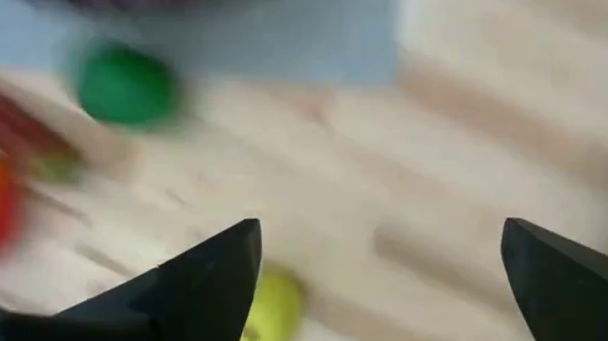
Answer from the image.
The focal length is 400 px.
Input: To tow the green lime seen at (127, 82) toward the nearer side edge of the picture, do you pull it right?
Output: no
Input: Turn this photo 90° to the right: does the green apple seen at (277, 304) end up below or above the green lime seen at (127, 82)?
Output: below
